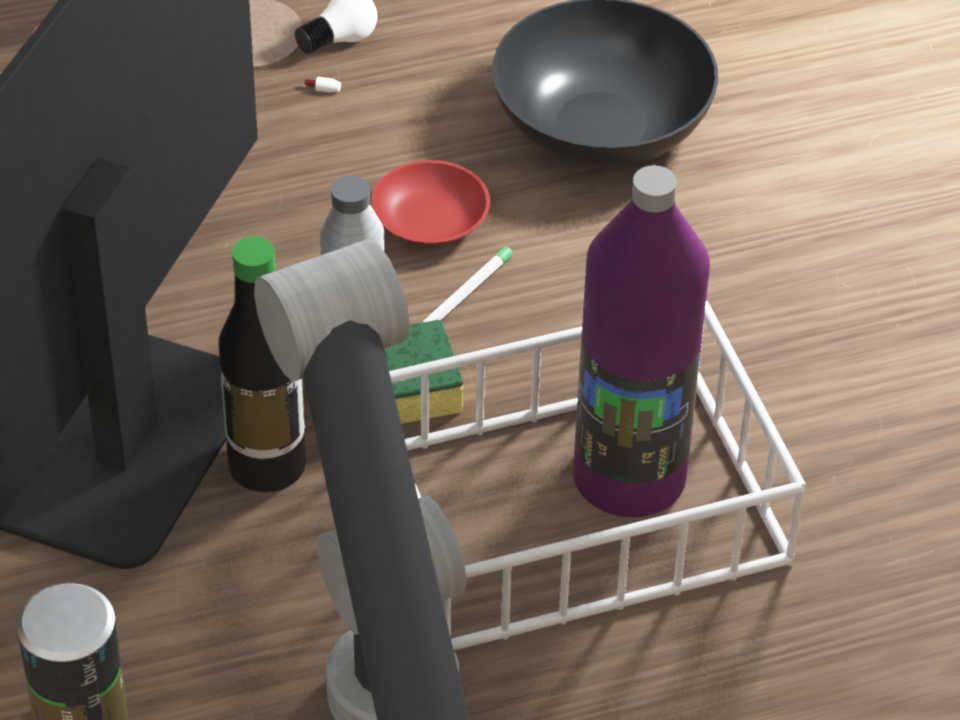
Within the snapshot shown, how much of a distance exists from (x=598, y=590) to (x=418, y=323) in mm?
277

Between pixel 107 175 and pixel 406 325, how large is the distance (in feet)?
0.94

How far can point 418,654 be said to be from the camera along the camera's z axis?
1635 millimetres

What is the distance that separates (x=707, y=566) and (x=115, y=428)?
1.500 ft

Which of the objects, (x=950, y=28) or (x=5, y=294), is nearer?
(x=5, y=294)

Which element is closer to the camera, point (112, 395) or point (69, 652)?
point (69, 652)

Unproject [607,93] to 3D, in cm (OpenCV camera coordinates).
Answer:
(11.2, -23.5, 238.5)

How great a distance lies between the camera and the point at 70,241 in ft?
6.24

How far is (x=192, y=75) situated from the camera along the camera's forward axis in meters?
2.04

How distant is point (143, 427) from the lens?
208.2cm

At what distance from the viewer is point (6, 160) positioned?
177.7 cm

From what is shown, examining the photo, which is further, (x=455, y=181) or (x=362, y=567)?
(x=455, y=181)

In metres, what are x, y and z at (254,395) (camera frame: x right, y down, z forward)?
(-0.166, 0.026, 1.992)

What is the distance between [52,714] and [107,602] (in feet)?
0.29

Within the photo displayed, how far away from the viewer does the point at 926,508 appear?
207.3 cm

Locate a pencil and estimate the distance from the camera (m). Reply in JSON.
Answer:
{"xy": [471, 284], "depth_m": 2.216}

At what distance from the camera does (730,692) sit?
195.3 cm

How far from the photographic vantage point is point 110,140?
1.93m
